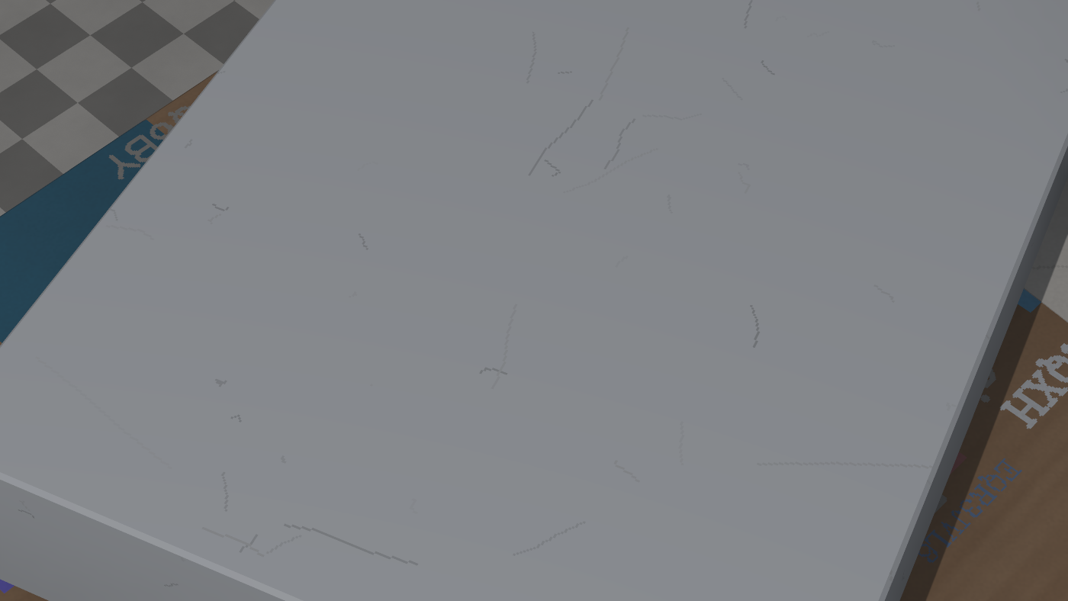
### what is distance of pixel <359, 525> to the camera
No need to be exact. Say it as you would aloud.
Two hundred ninety-seven millimetres.

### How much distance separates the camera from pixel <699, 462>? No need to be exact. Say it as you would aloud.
Three hundred three millimetres.

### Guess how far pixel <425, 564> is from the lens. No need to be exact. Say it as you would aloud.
Two hundred ninety-two millimetres.

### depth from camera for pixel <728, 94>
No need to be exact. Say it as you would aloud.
Three hundred fifty-three millimetres.

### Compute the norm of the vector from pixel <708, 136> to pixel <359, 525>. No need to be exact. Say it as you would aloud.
One hundred millimetres.

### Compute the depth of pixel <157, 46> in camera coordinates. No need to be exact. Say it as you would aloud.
One thousand five hundred sixty-six millimetres.

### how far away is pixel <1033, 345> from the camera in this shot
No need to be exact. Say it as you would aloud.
Three hundred sixty-eight millimetres.

